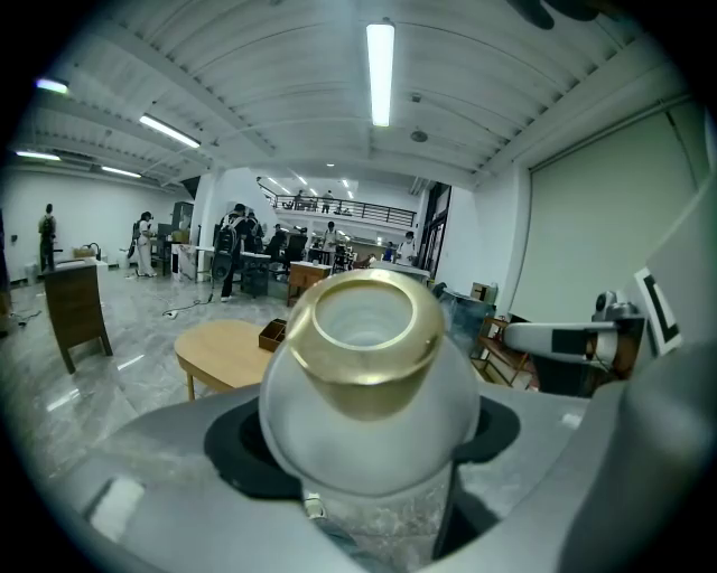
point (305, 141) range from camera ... 215 centimeters.
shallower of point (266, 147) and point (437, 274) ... Point (266, 147).
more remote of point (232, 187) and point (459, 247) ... Point (232, 187).
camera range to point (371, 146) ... 210 centimeters.
